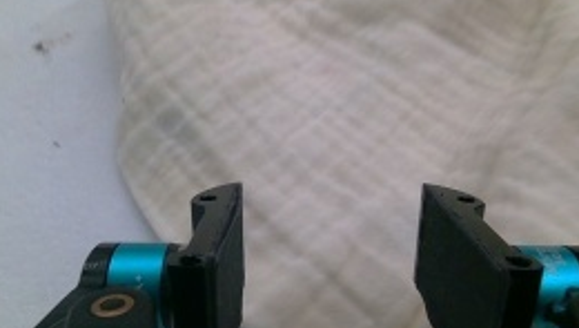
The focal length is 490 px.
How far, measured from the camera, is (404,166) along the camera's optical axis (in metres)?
0.135

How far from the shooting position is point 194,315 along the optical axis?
0.235ft

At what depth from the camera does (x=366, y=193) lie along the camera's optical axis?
135mm

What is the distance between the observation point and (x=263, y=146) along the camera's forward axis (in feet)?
0.437

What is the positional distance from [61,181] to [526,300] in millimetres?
126

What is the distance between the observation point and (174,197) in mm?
125

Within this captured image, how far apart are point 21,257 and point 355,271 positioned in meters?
0.090

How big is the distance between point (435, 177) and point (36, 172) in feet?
0.379

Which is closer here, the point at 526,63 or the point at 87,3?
the point at 526,63

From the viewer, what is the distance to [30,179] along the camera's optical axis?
14.2 centimetres

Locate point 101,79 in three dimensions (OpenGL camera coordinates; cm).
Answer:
(-6.4, 2.8, -16.5)

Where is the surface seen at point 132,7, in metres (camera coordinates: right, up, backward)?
(-0.051, 0.050, -0.159)

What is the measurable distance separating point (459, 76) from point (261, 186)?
8.0 cm

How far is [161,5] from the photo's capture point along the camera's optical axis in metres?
0.162

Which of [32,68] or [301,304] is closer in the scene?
[301,304]

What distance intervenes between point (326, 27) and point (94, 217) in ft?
0.322

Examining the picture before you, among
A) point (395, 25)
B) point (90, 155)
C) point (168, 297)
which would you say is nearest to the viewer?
point (168, 297)

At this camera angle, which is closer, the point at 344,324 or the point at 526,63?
the point at 344,324

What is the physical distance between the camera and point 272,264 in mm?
129

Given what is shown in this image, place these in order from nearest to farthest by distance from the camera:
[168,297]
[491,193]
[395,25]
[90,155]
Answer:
[168,297] < [491,193] < [90,155] < [395,25]

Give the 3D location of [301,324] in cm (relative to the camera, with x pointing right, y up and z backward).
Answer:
(0.3, -4.1, -12.0)

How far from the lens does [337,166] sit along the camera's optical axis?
136mm

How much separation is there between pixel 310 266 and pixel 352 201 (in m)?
0.023
